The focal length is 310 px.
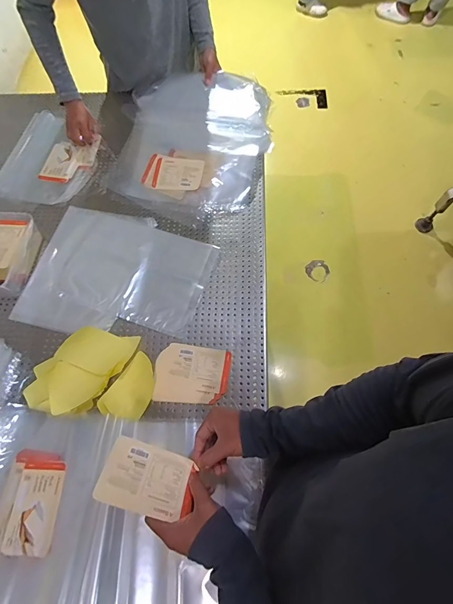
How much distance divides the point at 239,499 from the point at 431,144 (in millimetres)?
2334

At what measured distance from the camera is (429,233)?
5.615 feet

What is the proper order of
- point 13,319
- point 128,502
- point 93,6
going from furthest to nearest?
point 93,6 > point 13,319 > point 128,502

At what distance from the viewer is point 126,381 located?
618 mm

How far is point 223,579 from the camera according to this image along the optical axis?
37.1cm

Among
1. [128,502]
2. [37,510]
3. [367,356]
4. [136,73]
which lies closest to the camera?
[128,502]

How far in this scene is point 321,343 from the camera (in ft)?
4.862

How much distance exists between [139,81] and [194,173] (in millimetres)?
381

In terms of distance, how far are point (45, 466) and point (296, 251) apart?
1.406 metres

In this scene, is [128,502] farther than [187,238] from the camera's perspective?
No

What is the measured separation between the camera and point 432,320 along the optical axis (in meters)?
1.496

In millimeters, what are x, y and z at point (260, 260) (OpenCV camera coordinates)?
(78, -96, 723)

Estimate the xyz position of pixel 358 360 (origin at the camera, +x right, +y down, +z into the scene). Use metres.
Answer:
(0.605, 0.266, 1.442)

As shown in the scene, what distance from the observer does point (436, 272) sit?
160.3 cm

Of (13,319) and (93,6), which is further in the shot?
(93,6)

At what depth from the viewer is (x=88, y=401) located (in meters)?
0.603

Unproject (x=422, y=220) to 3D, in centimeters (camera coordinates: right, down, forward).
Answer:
(106.3, -44.1, 171.0)

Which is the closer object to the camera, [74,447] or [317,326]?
[74,447]

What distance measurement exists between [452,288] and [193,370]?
1.528m

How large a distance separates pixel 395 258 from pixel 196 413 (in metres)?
1.478

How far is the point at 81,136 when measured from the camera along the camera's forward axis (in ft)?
2.752

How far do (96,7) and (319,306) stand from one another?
1331 millimetres

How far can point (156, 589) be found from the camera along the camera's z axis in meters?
0.465
